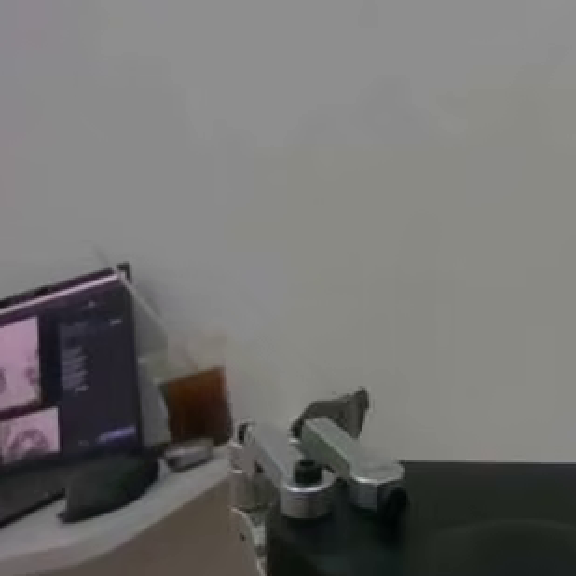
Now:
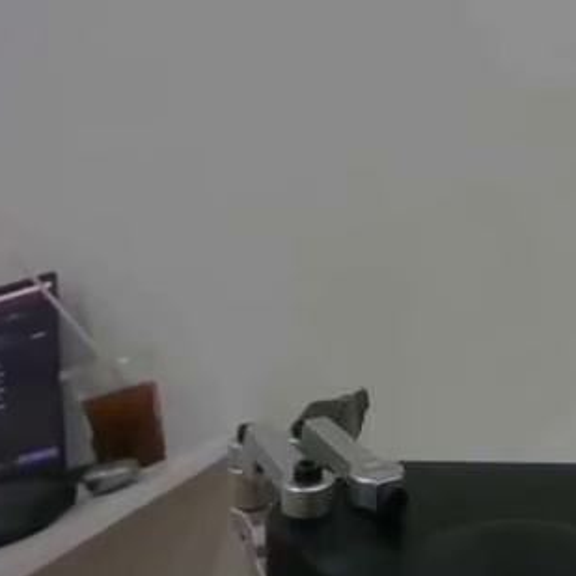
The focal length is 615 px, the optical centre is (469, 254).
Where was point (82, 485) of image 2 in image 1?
[163, 461]
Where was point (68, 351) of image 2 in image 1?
[143, 338]
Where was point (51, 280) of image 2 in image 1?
[126, 270]
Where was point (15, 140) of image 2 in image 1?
[91, 139]
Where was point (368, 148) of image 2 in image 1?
[422, 143]
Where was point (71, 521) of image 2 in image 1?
[158, 493]
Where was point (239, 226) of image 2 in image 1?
[300, 219]
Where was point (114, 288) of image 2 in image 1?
[183, 277]
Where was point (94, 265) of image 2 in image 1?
[164, 256]
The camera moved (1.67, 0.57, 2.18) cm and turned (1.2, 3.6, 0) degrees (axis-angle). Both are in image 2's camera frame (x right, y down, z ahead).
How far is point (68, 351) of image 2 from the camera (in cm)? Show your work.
Same point in image 1: (143, 338)
Lens distortion: small
Without the rotation = (143, 338) rotated by (-1.2, -3.6, 0) degrees = (91, 354)
Shift in x = 91 − 68 = 23 px
Pixels from centre = 91 − 469 = -378 px
Depth = (focal length × move right − pixels from centre × move ahead) / shift = (615 × 1.67 − (-378) × 2.18) / 23 = (1027.05 − (-824.04)) / 23 = 1851.09 / 23 = 80.5 cm
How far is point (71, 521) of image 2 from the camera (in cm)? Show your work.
Same point in image 1: (158, 493)
Lens distortion: small
Without the rotation = (158, 493) rotated by (-1.2, -3.6, 0) degrees = (105, 517)
Shift in x = 105 − 71 = 34 px
Pixels from centre = 105 − 469 = -364 px
Depth = (focal length × move right − pixels from centre × move ahead) / shift = (615 × 1.67 − (-364) × 2.18) / 34 = (1027.05 − (-793.52)) / 34 = 1820.57 / 34 = 53.5 cm
